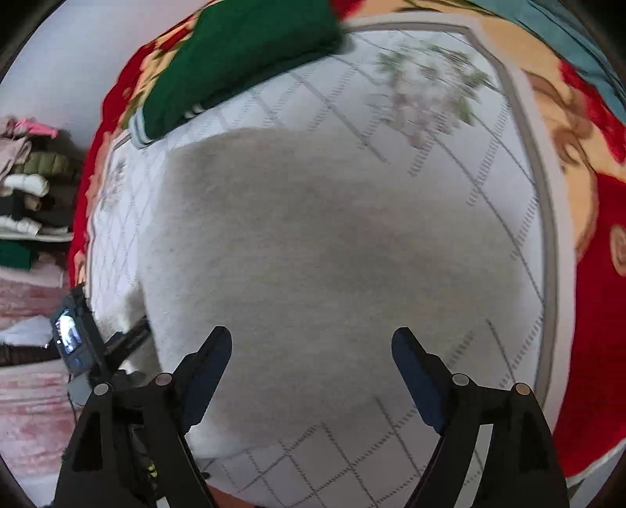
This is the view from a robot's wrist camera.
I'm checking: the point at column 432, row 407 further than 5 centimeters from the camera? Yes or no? Yes.
